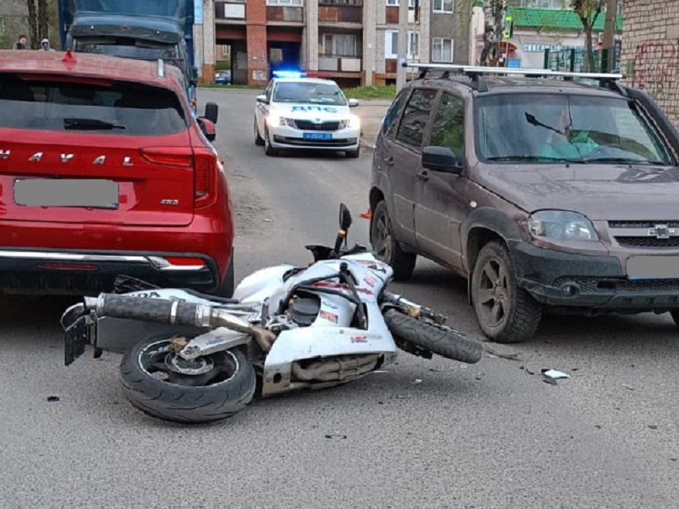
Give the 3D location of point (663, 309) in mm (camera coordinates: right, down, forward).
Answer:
(2108, 361, 5932)

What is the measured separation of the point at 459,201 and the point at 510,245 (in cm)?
90

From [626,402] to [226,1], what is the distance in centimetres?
5648

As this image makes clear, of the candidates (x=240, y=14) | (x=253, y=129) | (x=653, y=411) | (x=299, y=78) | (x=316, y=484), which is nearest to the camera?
(x=316, y=484)

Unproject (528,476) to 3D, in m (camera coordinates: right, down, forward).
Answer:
(0.85, 1.00, 4.11)

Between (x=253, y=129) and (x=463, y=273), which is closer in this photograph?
(x=463, y=273)

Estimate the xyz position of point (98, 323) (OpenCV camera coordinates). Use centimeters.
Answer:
(-127, 36, 487)

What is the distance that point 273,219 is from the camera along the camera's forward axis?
464 inches

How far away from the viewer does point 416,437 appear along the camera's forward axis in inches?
180

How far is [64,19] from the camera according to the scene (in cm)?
1866

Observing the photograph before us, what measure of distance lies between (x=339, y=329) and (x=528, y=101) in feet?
9.84

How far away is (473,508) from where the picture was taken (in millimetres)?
3781

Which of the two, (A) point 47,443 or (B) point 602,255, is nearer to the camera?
(A) point 47,443

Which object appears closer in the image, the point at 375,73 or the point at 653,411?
the point at 653,411

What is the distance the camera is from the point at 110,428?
4588 mm

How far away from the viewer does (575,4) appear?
29.6m

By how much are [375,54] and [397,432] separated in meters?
56.9

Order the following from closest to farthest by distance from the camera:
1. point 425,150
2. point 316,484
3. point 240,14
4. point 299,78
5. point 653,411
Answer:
point 316,484 → point 653,411 → point 425,150 → point 299,78 → point 240,14

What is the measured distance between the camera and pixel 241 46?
61925mm

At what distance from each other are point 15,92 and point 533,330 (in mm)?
3608

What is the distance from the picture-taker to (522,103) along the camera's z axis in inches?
277

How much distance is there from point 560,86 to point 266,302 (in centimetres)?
332

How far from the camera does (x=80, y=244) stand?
17.8ft
